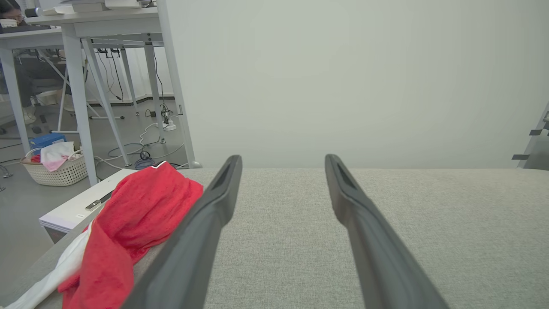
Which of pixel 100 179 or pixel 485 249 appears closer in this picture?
pixel 485 249

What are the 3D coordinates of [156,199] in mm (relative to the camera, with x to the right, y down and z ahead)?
(-158, 70, 279)

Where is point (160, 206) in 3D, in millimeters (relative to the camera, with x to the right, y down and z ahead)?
(-156, 81, 284)

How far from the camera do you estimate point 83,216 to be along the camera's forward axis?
620 mm

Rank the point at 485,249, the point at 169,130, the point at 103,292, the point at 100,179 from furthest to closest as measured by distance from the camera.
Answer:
1. the point at 169,130
2. the point at 100,179
3. the point at 485,249
4. the point at 103,292

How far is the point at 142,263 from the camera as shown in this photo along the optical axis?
0.262m

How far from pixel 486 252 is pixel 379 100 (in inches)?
18.60

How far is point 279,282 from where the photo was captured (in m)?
0.238

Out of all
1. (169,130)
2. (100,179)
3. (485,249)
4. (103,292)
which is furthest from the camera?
(169,130)

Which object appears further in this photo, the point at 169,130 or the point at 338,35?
the point at 169,130

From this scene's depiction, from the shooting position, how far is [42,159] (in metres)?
1.015

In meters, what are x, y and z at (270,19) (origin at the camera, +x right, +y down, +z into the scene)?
(-0.007, -0.347, 0.558)

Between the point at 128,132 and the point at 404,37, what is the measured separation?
2087mm

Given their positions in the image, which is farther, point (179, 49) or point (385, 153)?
point (385, 153)

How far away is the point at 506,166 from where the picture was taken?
70.3cm

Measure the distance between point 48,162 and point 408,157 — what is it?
1.627 meters

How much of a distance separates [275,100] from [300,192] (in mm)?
356

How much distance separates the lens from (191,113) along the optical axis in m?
0.694

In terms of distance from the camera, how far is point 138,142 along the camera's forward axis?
1.604m

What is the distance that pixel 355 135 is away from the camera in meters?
0.687

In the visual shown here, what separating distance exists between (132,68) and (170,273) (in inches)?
129.94

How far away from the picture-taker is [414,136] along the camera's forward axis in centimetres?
67.6

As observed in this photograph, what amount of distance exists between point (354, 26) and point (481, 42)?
0.361 metres
